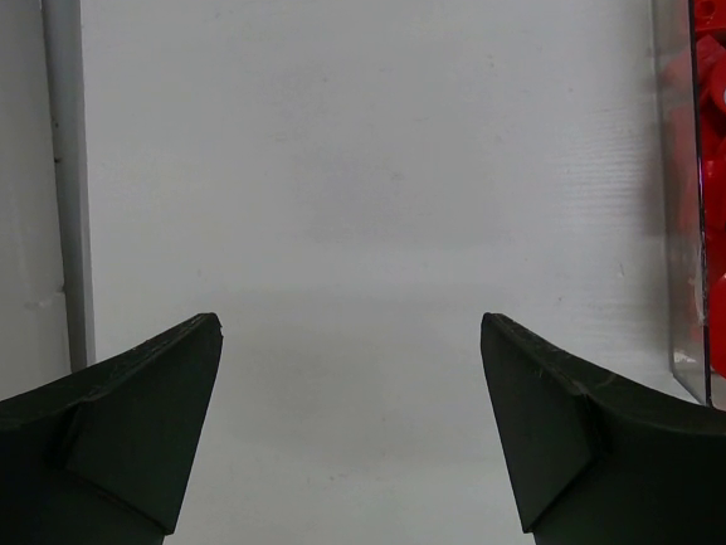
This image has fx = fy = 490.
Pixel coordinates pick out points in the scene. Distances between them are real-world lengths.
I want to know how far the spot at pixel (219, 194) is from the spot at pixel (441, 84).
approx 16.3 centimetres
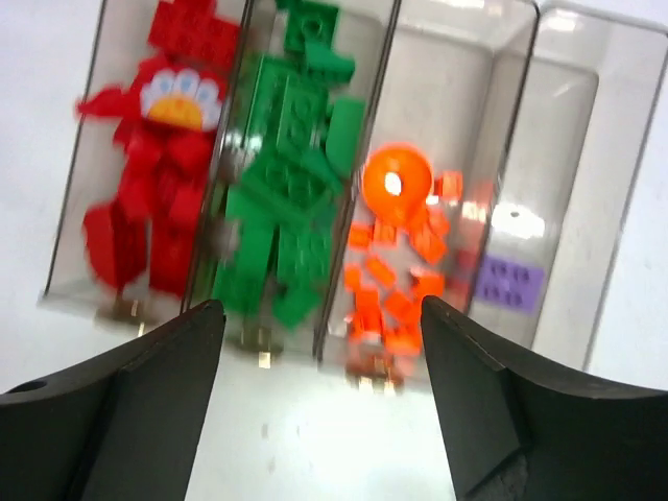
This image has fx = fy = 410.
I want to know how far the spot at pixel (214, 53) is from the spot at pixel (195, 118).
approx 4.9 centimetres
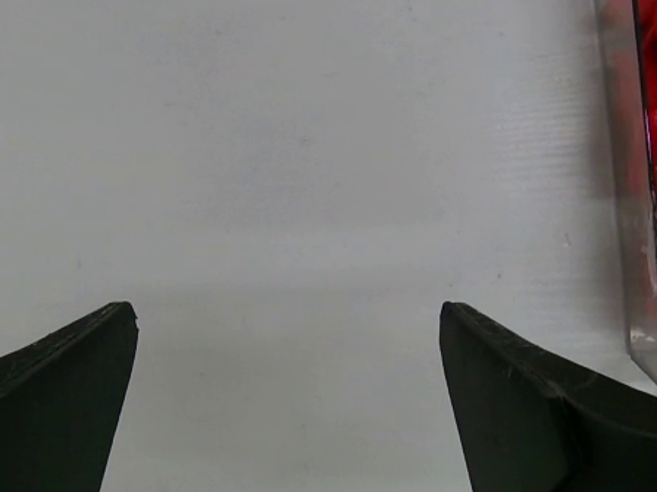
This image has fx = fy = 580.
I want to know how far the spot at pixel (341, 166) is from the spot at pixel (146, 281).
approx 12.9 centimetres
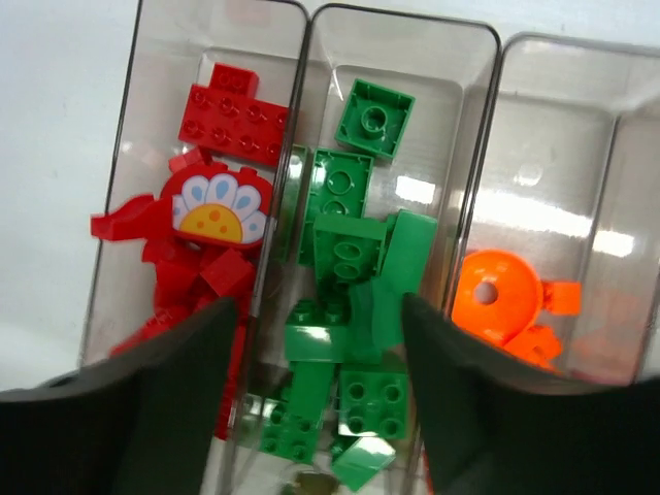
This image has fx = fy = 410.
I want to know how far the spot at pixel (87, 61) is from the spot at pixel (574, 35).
approx 28.0 centimetres
